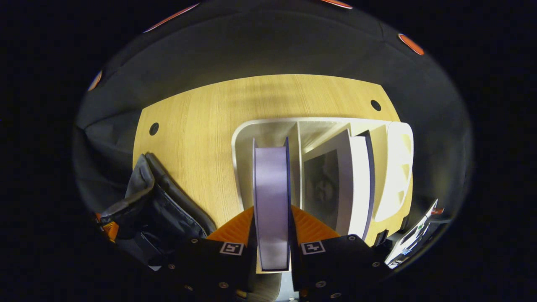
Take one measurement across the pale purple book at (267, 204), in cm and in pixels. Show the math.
Actual span: about 3.6 cm
Opposite edges: (253, 205), (290, 204)
Span in the image = sqrt((290 - 253)^2 + (205 - 204)^2) = 37 px
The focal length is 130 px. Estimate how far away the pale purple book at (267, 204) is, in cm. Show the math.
Distance = focal length * actual span / span in the image = 130 * 3.6 / 37 = 12.6 cm
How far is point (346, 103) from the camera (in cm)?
35.4
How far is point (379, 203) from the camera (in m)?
0.181
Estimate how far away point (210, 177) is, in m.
0.317
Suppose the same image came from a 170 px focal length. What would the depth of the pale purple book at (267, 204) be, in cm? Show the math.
Distance = focal length * actual span / span in the image = 170 * 3.6 / 37 = 16.5 cm
